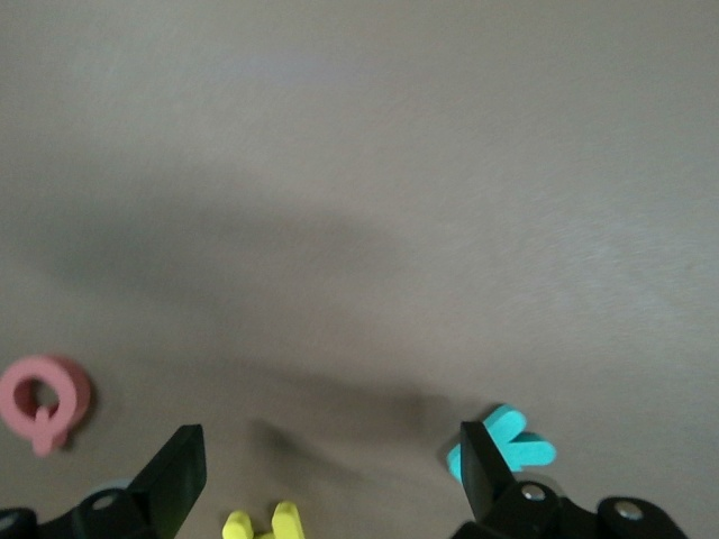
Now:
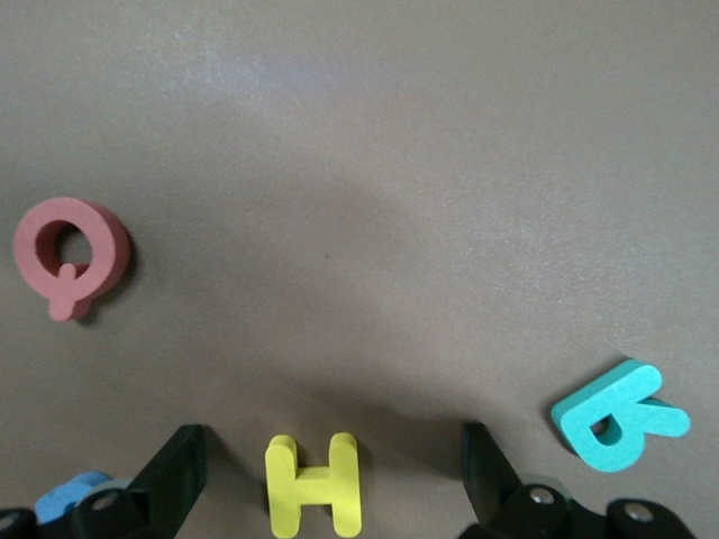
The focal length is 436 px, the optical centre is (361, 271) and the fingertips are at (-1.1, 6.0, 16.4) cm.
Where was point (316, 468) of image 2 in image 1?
[263, 534]
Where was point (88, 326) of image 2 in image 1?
[67, 451]
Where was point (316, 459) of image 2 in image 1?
[264, 525]
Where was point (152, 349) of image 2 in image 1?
[121, 460]
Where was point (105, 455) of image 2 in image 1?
out of view
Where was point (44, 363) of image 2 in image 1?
[37, 488]
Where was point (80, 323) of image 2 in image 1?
[60, 451]
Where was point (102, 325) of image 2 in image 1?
[79, 447]
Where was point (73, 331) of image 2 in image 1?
[55, 459]
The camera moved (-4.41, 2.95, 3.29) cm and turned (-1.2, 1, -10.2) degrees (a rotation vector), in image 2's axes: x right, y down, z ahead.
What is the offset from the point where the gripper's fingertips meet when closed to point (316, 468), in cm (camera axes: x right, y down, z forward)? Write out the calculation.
Match in image 1: (263, 534)
Lens distortion: small
Corrected for the turn = (263, 534) rotated by (1.2, -1, 10.2) degrees = (212, 501)
Parallax in x = 212 − 316 = -104 px
Pixels from centre = 212 − 361 = -149 px
Depth = (focal length × move right − pixels from centre × move ahead) / parallax = (436 × (-4.41) − (-149) × 3.29) / (-104) = (-1922.76 − (-490.21)) / (-104) = -1432.55 / (-104) = 13.8 cm
Right of the camera = (x − centre x) × depth / focal length = (316 − 361) × 13.8 / 436 = -1.4 cm
Down from the camera = (y − centre y) × depth / focal length = (468 − 271) × 13.8 / 436 = 6.2 cm
Offset = (right, down, depth) − fingertips = (-1.4, 6.2, 13.8) − (-1.1, 6.0, 16.4) = (-0.3, 0.2, -2.6) cm
Would the fingertips close on that exact spot? maybe
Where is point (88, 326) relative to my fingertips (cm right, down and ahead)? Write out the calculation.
Match in image 1: (67, 451)
Lens distortion: small
Corrected for the turn = (67, 451) rotated by (1.2, -1, 10.2) degrees = (31, 387)
Parallax in y = 387 − 326 = 61 px
Pixels from centre = 387 − 271 = 116 px
Depth = (focal length × move down − pixels from centre × move ahead) / parallax = (436 × 2.95 − 116 × 3.29) / 61 = (1286.2 − 381.64) / 61 = 904.56 / 61 = 14.8 cm
Right of the camera ≈ -9.4 cm
Down from the camera ≈ 1.9 cm
Offset = (right, down, depth) − fingertips = (-9.4, 1.9, 14.8) − (-1.1, 6.0, 16.4) = (-8.3, -4.1, -1.6) cm
Would the fingertips close on that exact spot? no
